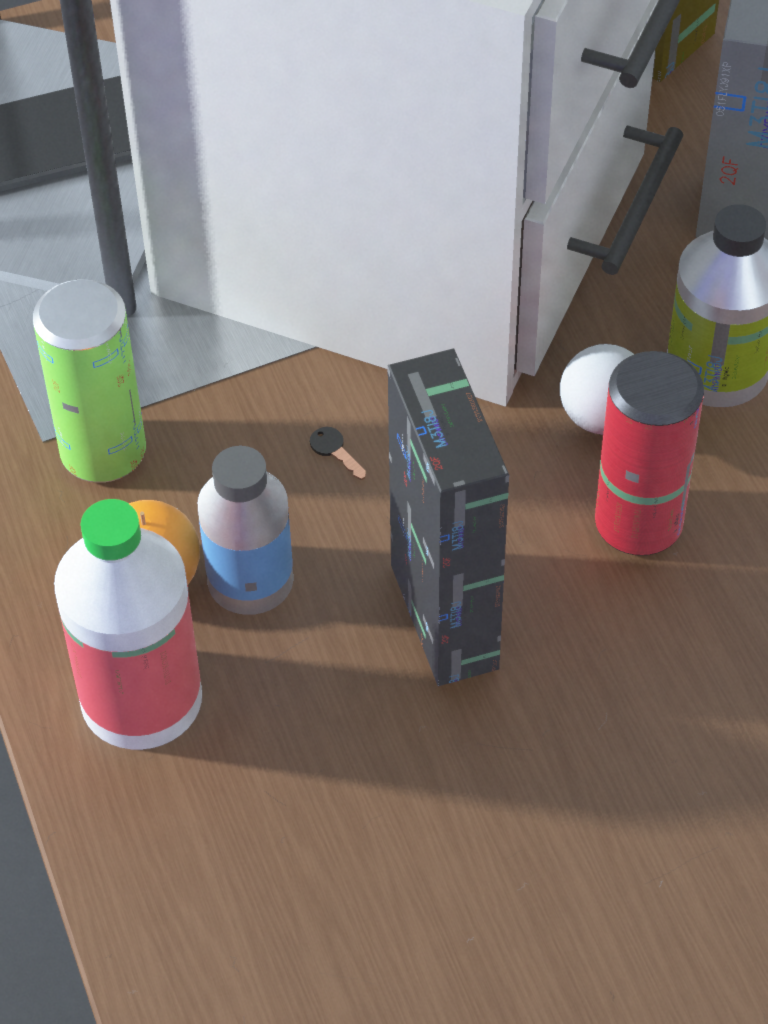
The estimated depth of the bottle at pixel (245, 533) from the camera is 1.32 m.
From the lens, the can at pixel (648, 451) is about 1.32 m away.
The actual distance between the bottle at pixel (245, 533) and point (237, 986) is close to 0.25 m.
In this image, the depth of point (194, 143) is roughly 1.40 m.
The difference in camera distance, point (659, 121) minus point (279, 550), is 0.27 m.
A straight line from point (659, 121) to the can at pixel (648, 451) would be 0.38 m long.
